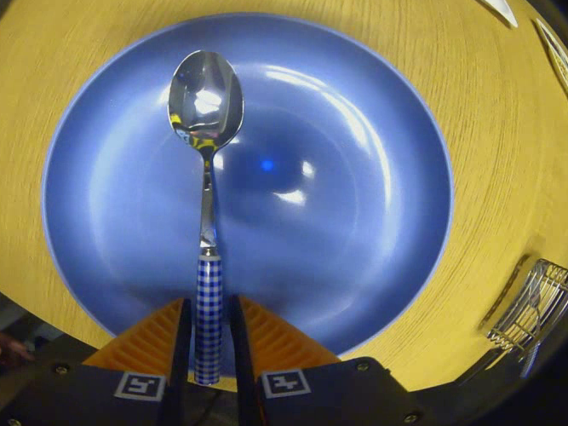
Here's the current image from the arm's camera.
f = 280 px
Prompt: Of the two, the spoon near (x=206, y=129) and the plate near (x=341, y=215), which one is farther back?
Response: the plate

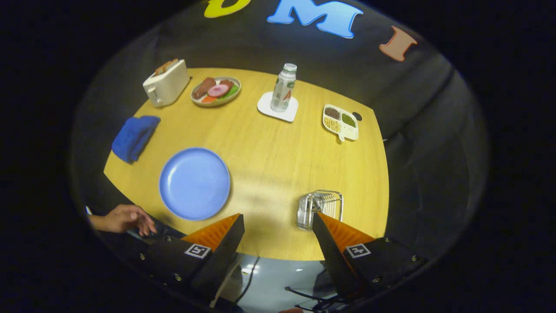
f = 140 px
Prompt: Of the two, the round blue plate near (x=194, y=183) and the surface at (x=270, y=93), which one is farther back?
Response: the surface at (x=270, y=93)

